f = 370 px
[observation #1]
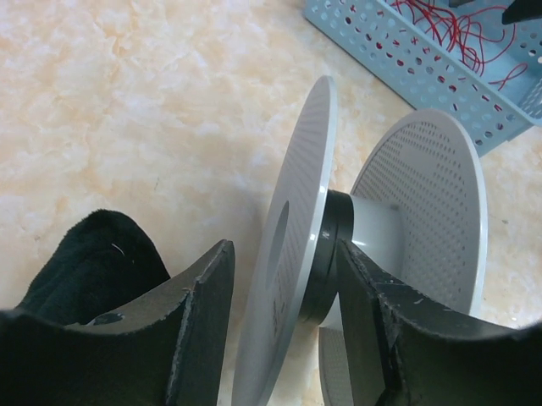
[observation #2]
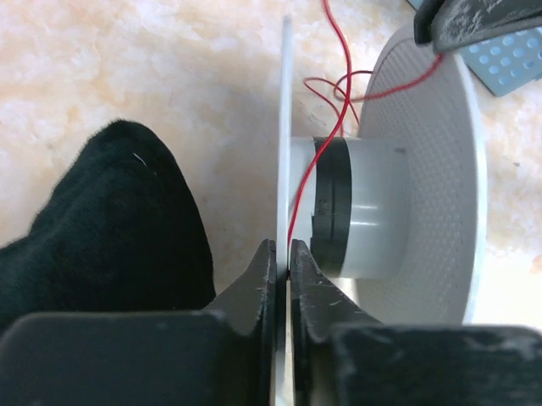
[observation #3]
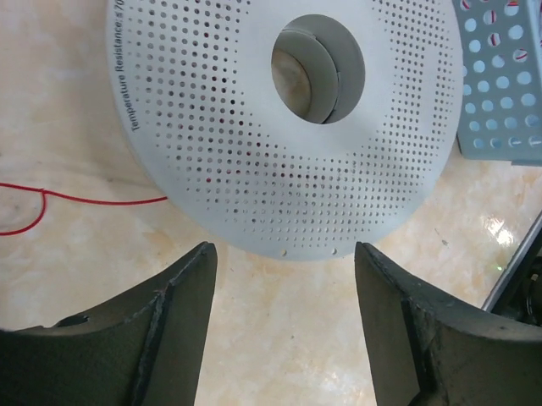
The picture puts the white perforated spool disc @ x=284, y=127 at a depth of 181 mm.
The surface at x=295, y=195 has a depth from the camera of 186 mm.
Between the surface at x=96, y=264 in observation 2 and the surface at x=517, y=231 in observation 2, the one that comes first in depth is the surface at x=96, y=264 in observation 2.
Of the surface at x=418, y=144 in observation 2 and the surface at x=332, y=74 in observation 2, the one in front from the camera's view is the surface at x=418, y=144 in observation 2.
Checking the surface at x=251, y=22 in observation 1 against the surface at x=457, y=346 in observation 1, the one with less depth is the surface at x=457, y=346 in observation 1.
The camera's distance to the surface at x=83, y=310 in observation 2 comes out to 143 mm.
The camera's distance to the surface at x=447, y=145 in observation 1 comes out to 165 mm.
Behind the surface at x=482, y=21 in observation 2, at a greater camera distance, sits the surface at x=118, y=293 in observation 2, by 32 mm.
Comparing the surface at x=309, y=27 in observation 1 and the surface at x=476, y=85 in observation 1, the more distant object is the surface at x=309, y=27 in observation 1.
